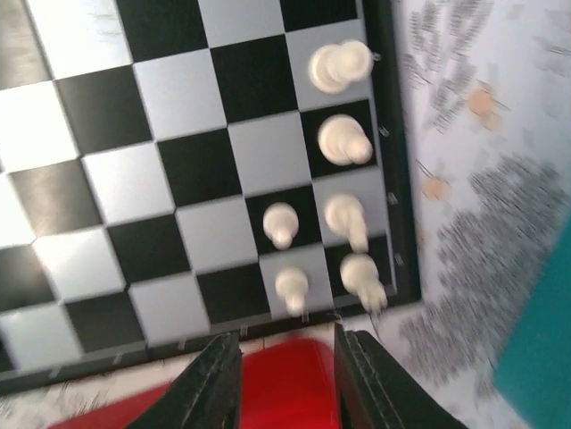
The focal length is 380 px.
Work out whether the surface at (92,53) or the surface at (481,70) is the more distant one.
The surface at (481,70), by depth.

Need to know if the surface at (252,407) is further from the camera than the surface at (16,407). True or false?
false

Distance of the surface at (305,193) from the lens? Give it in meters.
0.176 m.

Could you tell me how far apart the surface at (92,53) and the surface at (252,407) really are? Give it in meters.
approx 0.166 m

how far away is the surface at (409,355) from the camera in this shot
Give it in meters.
Looks like 0.226 m.

